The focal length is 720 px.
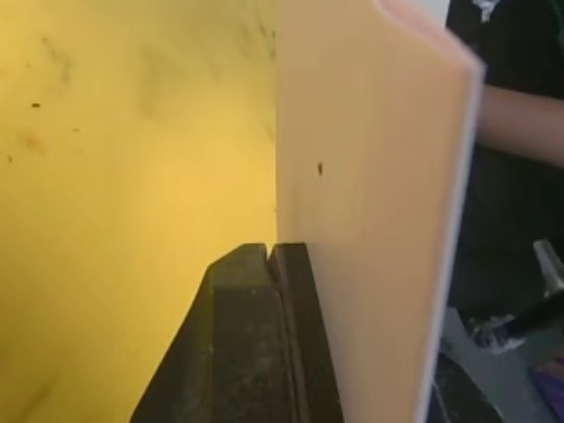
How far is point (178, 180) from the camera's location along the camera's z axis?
198 mm

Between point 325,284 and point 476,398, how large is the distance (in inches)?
0.70

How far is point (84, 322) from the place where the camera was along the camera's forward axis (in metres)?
0.150

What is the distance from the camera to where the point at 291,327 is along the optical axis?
0.232 feet

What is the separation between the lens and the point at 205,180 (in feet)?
0.676

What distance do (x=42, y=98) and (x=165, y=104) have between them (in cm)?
4.3

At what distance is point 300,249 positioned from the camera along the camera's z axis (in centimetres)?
8.4

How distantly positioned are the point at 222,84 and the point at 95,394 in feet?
0.419

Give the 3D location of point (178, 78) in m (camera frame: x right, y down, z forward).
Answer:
(-0.032, -0.041, 0.223)

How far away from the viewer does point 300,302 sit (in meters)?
0.074

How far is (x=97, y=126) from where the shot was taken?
186 millimetres

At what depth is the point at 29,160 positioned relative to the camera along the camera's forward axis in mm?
164

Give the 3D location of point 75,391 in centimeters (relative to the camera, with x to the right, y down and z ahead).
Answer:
(-4.1, 3.6, 13.9)

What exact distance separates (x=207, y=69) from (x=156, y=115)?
39 mm

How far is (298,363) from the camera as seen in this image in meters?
0.067

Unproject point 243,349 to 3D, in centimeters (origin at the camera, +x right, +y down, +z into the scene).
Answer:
(-0.4, 1.3, 6.8)
